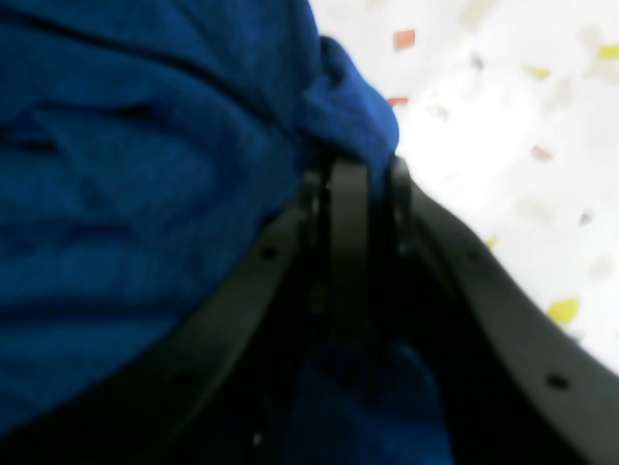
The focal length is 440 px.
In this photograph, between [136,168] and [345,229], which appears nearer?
[345,229]

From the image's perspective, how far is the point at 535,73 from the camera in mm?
139

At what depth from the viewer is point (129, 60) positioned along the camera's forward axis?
0.139 metres

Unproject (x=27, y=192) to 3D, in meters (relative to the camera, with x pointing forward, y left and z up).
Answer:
(0.150, 0.087, 0.013)

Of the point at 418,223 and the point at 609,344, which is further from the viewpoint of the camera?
the point at 609,344

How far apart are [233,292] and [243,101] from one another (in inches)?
3.08

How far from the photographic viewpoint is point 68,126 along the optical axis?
14.5cm

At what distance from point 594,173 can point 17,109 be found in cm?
18.7

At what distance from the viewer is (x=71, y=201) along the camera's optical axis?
14.8 cm

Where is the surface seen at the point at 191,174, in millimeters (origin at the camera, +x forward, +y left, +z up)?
(141, 35, 18)

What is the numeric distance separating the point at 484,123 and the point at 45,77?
140 millimetres

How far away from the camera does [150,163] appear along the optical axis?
142 millimetres

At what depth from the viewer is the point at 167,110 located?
140 millimetres

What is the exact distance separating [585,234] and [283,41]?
11.7 cm

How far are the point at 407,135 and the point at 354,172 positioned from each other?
0.196ft

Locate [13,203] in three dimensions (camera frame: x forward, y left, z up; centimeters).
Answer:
(15.1, 9.1, 0.9)

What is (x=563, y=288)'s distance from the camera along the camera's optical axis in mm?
144

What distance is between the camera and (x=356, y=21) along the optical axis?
0.150 m

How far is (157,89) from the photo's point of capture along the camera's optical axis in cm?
13.8

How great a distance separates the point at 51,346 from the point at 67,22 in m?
0.102

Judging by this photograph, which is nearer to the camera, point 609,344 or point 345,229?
point 345,229
